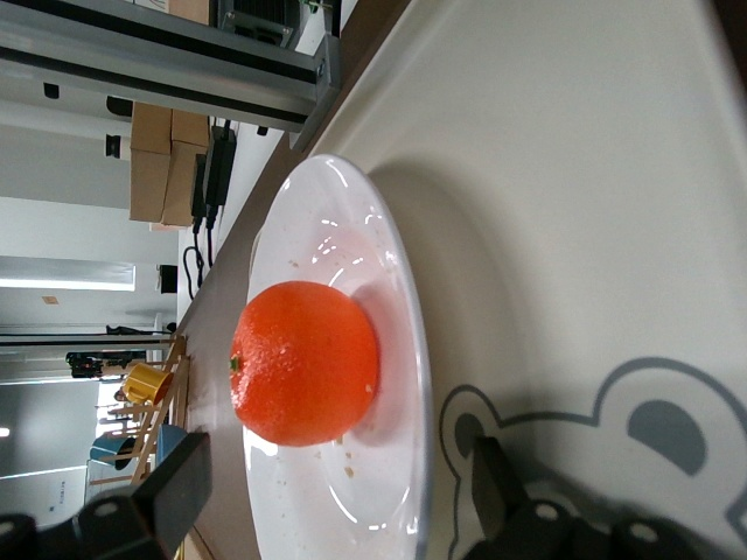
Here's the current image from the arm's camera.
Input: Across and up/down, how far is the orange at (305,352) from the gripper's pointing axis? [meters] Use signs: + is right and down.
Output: [-0.017, -0.030]
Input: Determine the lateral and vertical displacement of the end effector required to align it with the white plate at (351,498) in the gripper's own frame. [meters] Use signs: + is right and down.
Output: [-0.001, 0.055]
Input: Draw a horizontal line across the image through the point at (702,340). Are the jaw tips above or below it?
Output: Below.
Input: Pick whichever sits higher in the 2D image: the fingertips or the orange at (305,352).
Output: The orange at (305,352).
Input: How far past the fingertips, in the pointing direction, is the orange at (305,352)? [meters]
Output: 0.018
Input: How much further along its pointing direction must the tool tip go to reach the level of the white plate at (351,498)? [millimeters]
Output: 55
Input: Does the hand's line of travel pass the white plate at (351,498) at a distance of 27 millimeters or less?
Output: No.
